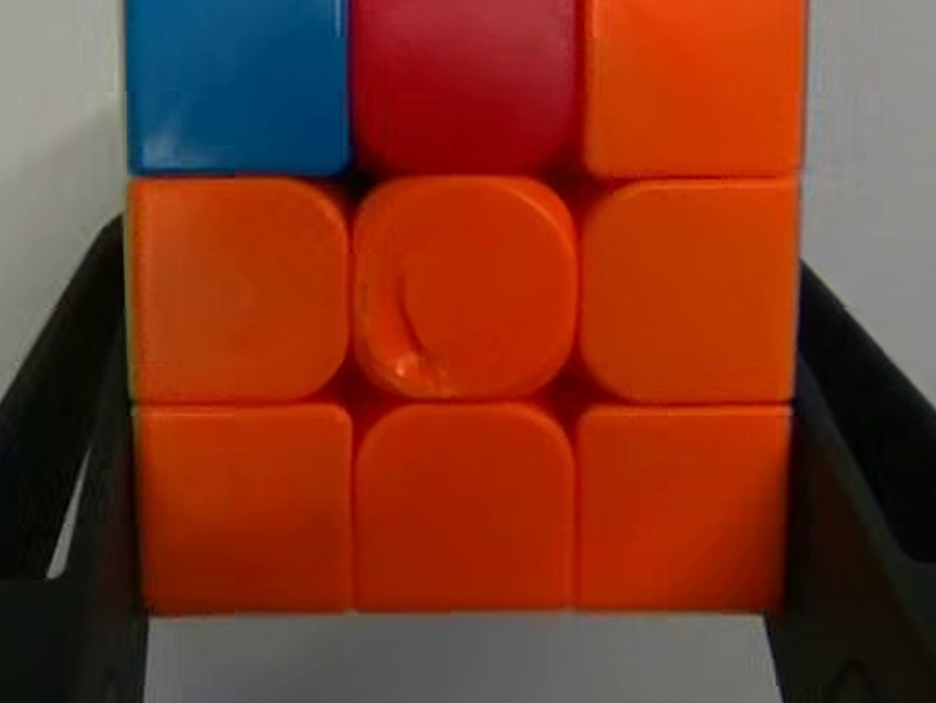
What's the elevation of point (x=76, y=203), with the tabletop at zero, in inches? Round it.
Around 0 inches.
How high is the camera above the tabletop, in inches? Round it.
Around 6 inches.
